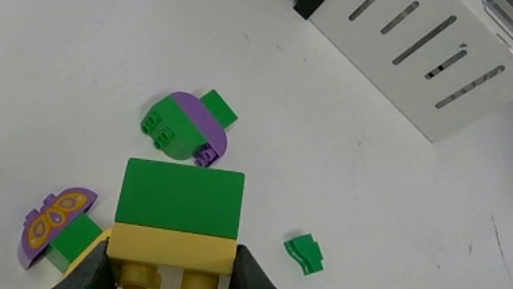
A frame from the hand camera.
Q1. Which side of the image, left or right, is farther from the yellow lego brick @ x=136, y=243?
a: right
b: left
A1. a

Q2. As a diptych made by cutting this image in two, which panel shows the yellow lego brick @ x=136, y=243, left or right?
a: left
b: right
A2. a

